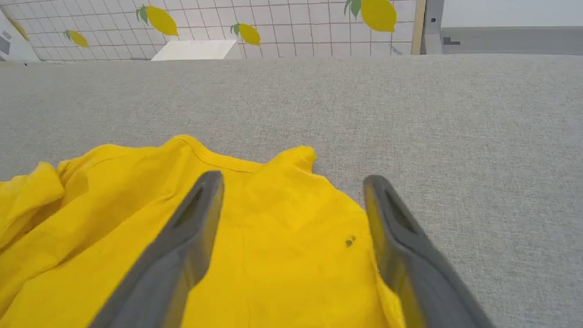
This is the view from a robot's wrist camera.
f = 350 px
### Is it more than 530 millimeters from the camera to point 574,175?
no

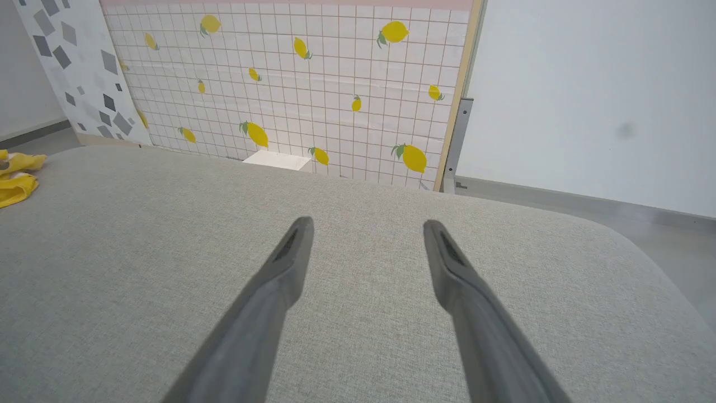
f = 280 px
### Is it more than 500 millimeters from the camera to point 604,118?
yes

